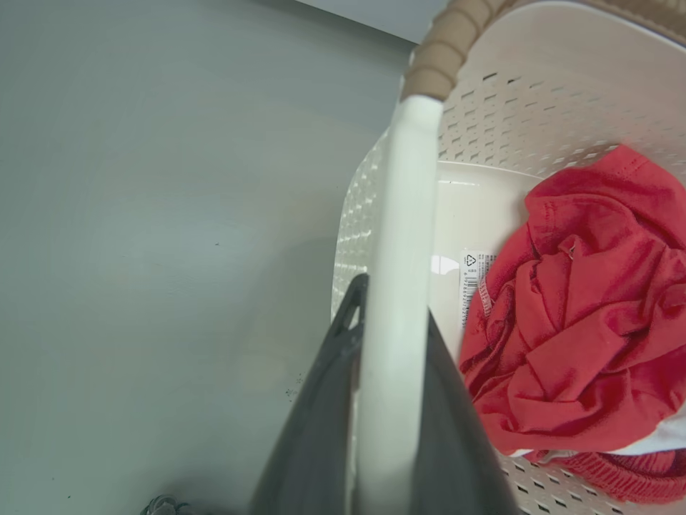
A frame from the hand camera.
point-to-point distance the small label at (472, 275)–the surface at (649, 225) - 11.0 cm.
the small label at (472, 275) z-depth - 23.1 cm.
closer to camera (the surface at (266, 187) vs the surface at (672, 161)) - The surface at (672, 161).
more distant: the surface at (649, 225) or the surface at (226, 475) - The surface at (226, 475).
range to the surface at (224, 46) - 41.2 cm.
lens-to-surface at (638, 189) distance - 18.8 cm.
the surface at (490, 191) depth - 23.1 cm.
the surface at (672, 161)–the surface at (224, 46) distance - 43.9 cm.
